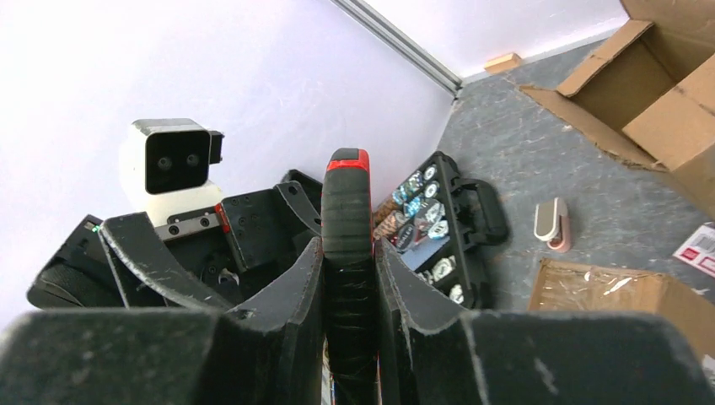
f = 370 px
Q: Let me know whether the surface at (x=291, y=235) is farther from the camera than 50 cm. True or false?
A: False
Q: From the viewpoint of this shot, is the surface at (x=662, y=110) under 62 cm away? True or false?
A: True
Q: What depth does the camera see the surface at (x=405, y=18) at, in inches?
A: 29.6 in
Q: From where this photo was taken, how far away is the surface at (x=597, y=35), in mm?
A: 561 mm
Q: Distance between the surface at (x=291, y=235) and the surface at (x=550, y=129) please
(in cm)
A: 47.8 cm
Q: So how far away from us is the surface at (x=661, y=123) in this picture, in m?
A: 0.284 m
